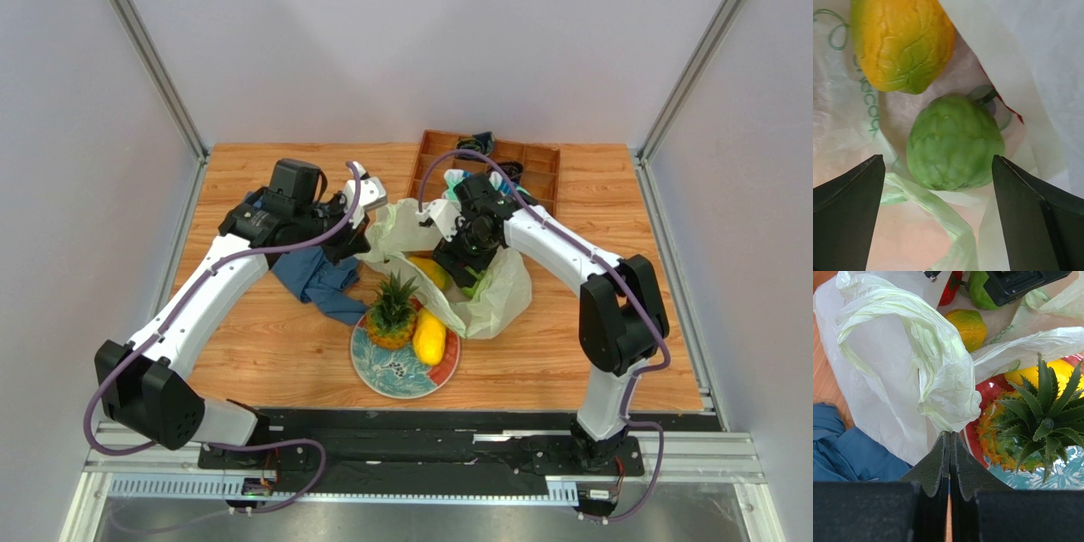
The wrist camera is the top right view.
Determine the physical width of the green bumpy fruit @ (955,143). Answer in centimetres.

6.6 centimetres

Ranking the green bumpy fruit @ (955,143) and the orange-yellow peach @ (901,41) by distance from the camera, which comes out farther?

the green bumpy fruit

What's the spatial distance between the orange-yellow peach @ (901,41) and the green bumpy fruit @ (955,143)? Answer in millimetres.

65 millimetres

